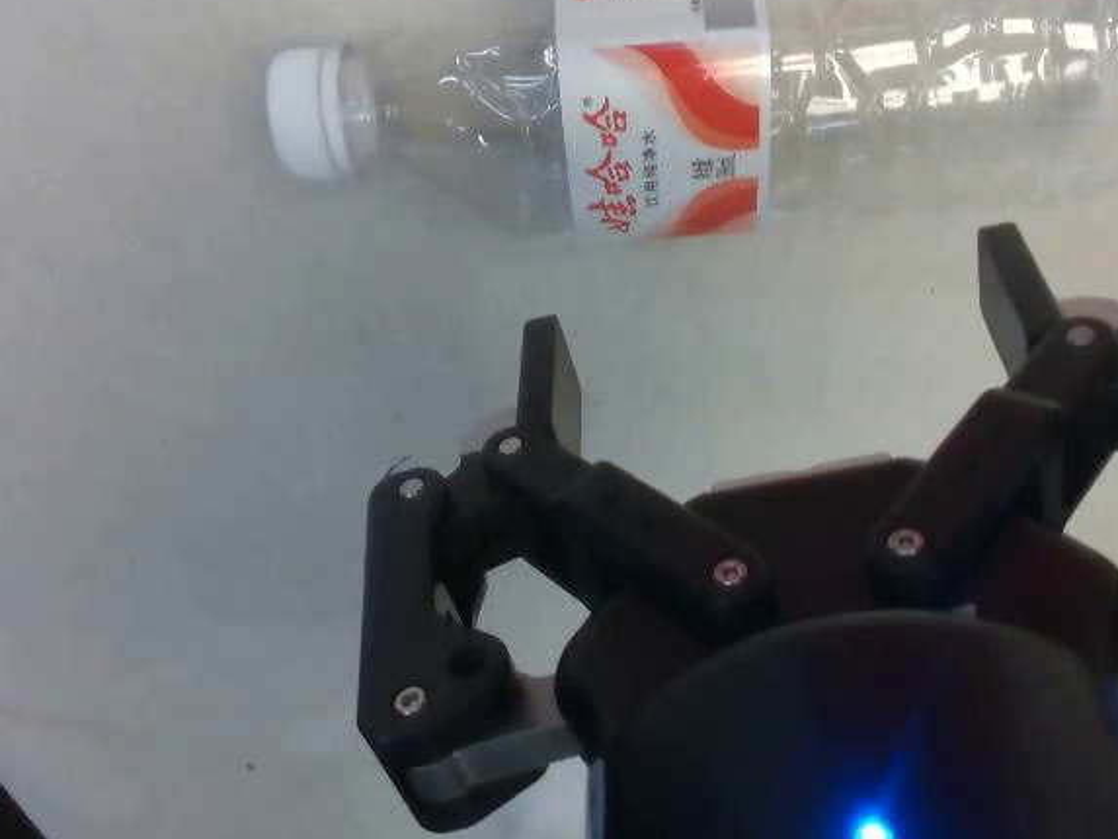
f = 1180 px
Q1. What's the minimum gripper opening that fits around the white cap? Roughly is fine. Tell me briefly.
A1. In reality, the white cap is 2 cm wide.

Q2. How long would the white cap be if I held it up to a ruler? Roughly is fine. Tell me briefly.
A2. Along its longest axis, the white cap measures 3 cm.

